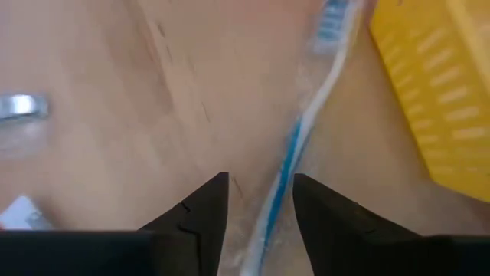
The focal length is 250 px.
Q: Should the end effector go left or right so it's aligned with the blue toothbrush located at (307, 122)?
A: right
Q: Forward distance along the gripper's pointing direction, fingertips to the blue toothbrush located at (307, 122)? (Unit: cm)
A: 3 cm
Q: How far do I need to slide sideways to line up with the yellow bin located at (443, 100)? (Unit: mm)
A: right by 65 mm
